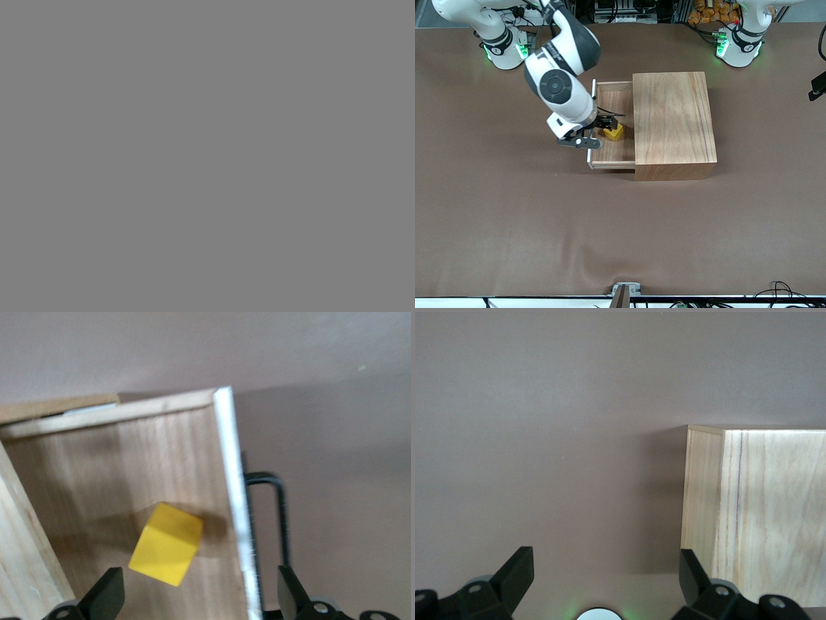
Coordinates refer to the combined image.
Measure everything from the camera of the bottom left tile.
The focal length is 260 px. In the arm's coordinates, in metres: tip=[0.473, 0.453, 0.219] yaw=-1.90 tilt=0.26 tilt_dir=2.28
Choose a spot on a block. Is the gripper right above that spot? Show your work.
Block: at (167, 544)
Spot straight below the gripper: (215, 516)
Offset right in the image ~ -0.030 m
Offset up in the image ~ -0.002 m
Image right, in the arm's axes = (cos(yaw), sin(yaw)) = (cos(-1.90), sin(-1.90)) = (-0.323, -0.946)
Image up, in the arm's axes = (-sin(yaw), cos(yaw)) = (0.946, -0.323)
Move = offset right * image right + offset up * image up = -0.030 * (-0.323, -0.946) + (-0.002) * (0.946, -0.323) = (0.008, 0.029) m
Goal = tip + move = (0.473, 0.453) + (0.008, 0.029) = (0.481, 0.482) m
Length of the move = sqrt(0.008**2 + 0.029**2) = 0.030 m
Lined up (within 0.02 m)? 0.030 >= 0.02, so no
